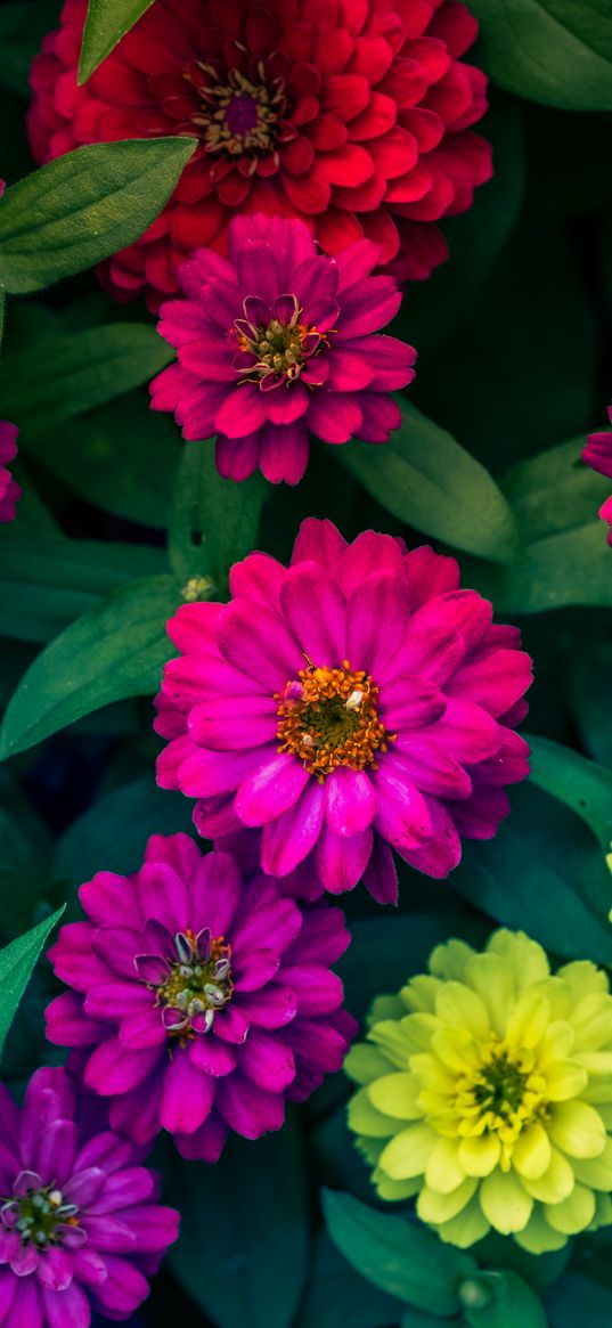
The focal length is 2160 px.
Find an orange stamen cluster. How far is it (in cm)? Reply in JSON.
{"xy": [331, 720], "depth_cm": 36.3}
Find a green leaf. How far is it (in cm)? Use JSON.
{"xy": [435, 488], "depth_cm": 40.7}
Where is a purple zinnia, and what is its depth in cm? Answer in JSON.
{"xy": [201, 996], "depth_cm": 37.3}
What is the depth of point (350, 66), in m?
0.391
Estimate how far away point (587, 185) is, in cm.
47.8
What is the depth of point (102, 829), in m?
0.439
